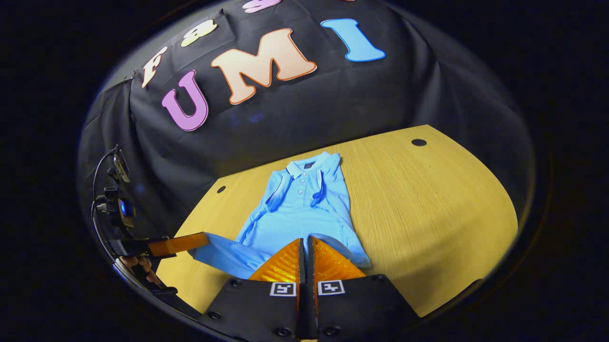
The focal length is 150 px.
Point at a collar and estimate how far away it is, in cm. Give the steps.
Position in the image: (292, 167)
Opposite edges: (288, 171), (326, 159)
Span in the image = √((326 - 288)² + (171 - 159)²) = 40 px
Actual span ≈ 13.7 cm
Distance from the camera = focal length × actual span / span in the image = 150 × 13.7 / 40 = 51.4 cm
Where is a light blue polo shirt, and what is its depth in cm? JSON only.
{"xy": [301, 210], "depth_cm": 33.9}
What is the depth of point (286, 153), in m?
0.622
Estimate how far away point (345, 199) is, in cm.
32.1
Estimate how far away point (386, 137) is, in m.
0.499
